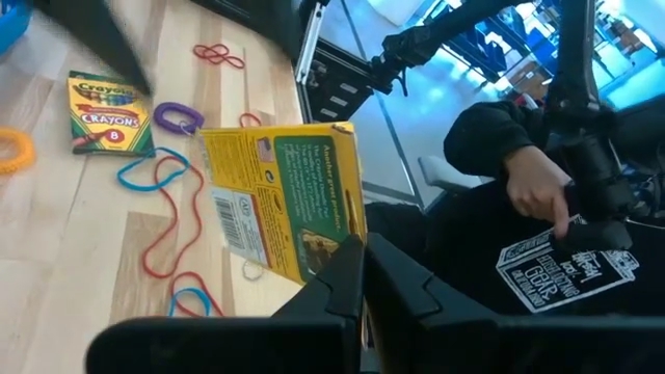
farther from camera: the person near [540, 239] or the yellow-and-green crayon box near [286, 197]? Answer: person
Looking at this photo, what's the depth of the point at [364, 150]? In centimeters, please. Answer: 232.0
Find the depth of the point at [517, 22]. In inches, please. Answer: 181.0
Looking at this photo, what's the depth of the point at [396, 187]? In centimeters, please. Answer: 227.3
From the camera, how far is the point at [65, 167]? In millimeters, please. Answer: 310
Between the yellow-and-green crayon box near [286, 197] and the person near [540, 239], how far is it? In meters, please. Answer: 0.756
